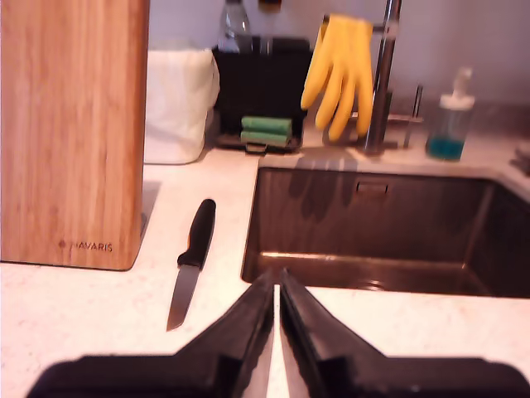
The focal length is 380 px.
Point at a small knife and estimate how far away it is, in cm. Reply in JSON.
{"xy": [191, 265], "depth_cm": 35.1}
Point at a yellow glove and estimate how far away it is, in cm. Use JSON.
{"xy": [339, 70], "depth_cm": 56.0}
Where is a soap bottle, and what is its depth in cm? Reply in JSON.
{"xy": [451, 120], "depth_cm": 69.1}
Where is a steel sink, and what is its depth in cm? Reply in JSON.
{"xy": [381, 233], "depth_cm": 75.1}
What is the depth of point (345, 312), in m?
0.312
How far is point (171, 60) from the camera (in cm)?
53.8
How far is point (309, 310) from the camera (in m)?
0.098
